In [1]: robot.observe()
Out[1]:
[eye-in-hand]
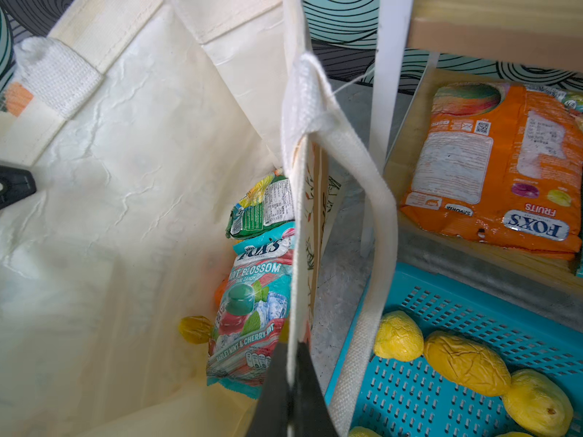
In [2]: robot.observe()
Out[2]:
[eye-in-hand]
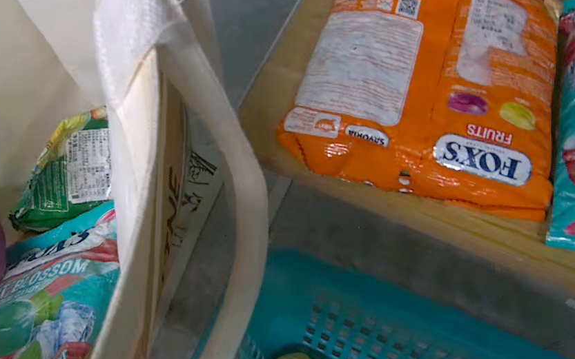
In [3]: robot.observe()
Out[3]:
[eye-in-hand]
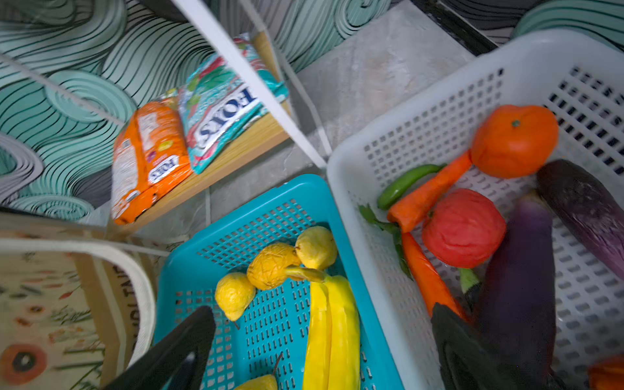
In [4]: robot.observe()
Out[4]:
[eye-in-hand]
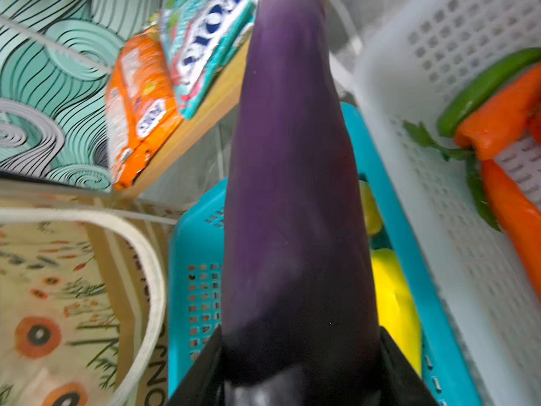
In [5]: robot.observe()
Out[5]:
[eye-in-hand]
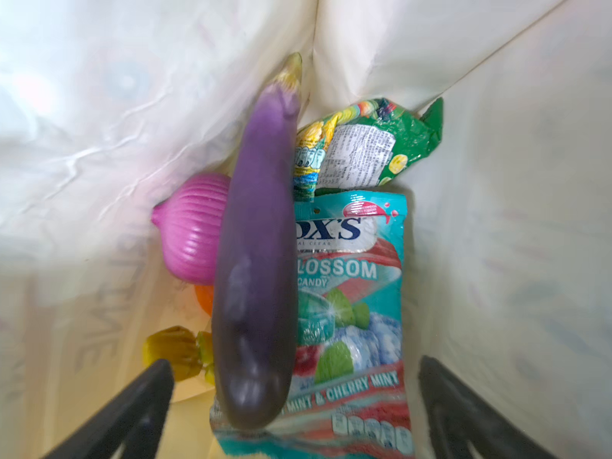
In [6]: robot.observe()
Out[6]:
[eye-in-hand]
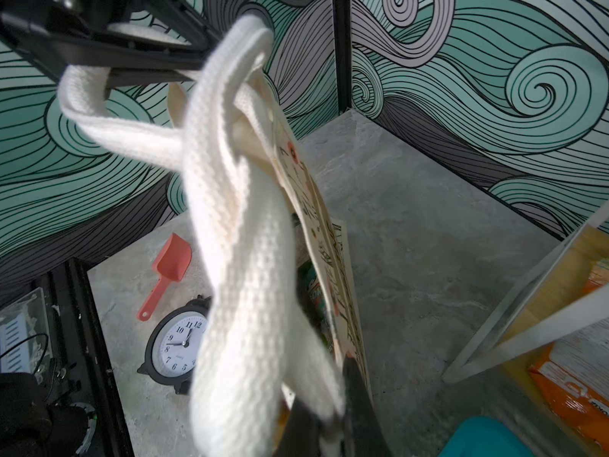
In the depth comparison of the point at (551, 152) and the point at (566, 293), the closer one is the point at (566, 293).
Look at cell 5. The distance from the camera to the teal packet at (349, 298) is 15.2 centimetres.
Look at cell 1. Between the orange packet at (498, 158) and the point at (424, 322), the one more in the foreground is the orange packet at (498, 158).
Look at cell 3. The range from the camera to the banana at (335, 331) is 25.2 centimetres.
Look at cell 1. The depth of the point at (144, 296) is 26.0 centimetres.
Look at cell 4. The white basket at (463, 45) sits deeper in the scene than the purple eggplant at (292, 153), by 10.4 centimetres.
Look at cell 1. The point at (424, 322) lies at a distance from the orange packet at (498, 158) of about 21.3 centimetres.
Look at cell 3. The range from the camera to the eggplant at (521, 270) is 17.7 centimetres.
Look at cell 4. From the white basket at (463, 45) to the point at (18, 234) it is 42.4 centimetres.
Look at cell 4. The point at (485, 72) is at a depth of 19.7 centimetres.
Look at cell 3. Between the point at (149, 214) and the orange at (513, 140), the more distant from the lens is the point at (149, 214).
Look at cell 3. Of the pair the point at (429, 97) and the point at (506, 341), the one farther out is the point at (429, 97).
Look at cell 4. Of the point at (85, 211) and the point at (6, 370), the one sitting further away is the point at (85, 211).
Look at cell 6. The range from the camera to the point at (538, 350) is 20.7 centimetres.
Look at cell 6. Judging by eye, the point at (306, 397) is 6.5 centimetres from the camera.
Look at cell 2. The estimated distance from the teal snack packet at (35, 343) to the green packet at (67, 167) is 11.5 centimetres.
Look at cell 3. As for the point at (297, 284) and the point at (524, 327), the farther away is the point at (297, 284).
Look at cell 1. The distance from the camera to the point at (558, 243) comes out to 19.7 centimetres.
